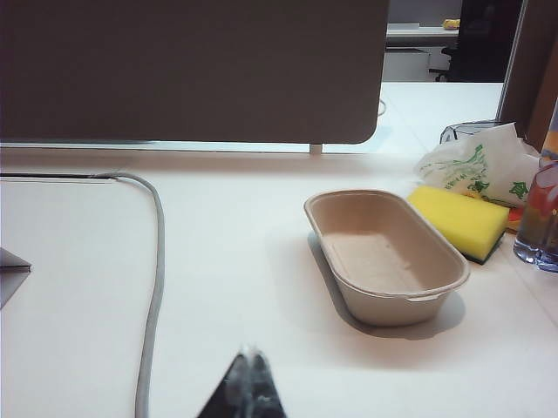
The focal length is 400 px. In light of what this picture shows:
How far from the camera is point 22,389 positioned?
27.7 centimetres

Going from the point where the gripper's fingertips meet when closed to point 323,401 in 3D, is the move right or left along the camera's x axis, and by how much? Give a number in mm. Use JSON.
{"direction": "right", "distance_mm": 36}

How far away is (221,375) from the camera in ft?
0.94

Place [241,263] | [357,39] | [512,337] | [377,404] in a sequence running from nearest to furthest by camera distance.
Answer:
[377,404] → [512,337] → [241,263] → [357,39]

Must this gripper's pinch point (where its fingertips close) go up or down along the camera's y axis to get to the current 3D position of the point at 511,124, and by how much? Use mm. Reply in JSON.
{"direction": "up", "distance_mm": 130}

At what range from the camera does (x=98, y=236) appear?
0.46m

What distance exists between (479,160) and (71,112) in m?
0.66

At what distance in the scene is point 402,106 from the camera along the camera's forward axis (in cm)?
103.1

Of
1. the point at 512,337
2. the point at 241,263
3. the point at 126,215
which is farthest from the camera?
the point at 126,215

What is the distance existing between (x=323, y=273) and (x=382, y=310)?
0.10m

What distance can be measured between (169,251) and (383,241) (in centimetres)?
23.4

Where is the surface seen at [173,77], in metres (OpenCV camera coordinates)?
(-0.183, -0.216, 0.657)

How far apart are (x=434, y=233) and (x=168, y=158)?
48.6 centimetres

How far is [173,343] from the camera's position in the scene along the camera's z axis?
31.4 centimetres

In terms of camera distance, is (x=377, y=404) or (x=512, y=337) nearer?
(x=377, y=404)

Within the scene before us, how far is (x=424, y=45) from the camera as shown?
465.6 centimetres

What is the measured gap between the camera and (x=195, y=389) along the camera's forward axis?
277mm

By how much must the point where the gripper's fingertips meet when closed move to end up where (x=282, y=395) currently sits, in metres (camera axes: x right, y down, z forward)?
(0.008, 0.092, 0.177)

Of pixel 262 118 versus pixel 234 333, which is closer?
pixel 234 333

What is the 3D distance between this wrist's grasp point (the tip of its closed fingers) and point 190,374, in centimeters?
21.8

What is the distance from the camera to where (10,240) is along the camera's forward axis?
1.496 feet

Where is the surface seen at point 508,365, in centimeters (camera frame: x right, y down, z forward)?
(16.6, 11.6, 29.4)

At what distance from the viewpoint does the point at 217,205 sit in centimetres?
53.2

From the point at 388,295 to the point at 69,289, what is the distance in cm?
29.2

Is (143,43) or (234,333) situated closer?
(234,333)

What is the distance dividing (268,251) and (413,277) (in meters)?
0.15

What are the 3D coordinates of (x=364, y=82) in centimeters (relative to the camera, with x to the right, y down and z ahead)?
(13.0, -20.2, 63.8)
